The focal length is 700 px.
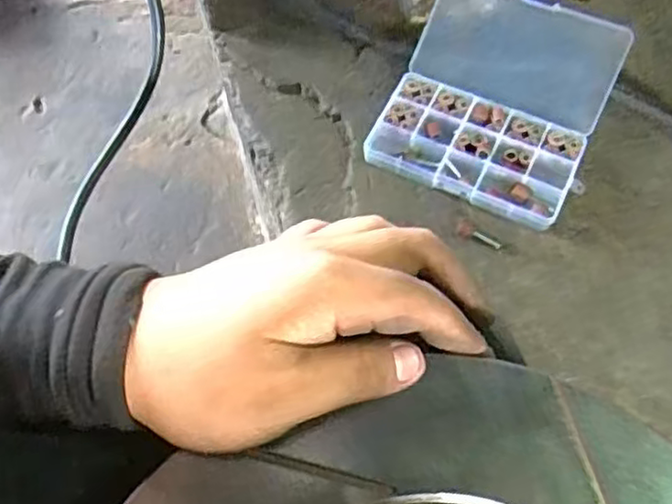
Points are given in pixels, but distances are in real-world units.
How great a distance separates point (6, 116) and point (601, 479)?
36.77 inches

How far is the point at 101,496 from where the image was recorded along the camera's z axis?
0.255 metres

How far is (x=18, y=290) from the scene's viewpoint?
0.780 feet

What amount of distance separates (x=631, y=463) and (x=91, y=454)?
0.194m

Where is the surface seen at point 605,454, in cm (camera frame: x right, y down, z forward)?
(9.3, 7.0, 24.5)

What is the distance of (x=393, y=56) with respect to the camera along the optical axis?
2.139 feet

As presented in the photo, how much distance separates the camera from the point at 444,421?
0.813 feet

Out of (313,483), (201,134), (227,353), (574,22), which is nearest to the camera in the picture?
(227,353)

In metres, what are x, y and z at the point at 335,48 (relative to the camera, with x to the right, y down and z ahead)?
(-0.001, -0.197, 0.678)

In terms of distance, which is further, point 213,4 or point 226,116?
point 226,116

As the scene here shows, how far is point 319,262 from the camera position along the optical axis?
0.750ft

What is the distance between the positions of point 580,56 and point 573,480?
45.8cm

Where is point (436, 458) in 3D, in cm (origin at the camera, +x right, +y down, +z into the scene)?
(3.4, 7.1, 24.2)

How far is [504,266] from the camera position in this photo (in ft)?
1.850

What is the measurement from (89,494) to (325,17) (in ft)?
1.767

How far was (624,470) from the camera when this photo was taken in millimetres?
244

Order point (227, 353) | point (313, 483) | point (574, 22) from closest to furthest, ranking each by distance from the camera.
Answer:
point (227, 353) → point (313, 483) → point (574, 22)

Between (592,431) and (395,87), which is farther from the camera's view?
(395,87)

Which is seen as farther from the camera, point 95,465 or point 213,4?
point 213,4

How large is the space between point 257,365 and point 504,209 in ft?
1.332

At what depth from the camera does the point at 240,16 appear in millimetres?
676

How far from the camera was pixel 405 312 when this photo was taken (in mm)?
235

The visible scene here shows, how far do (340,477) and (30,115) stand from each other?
34.13 inches
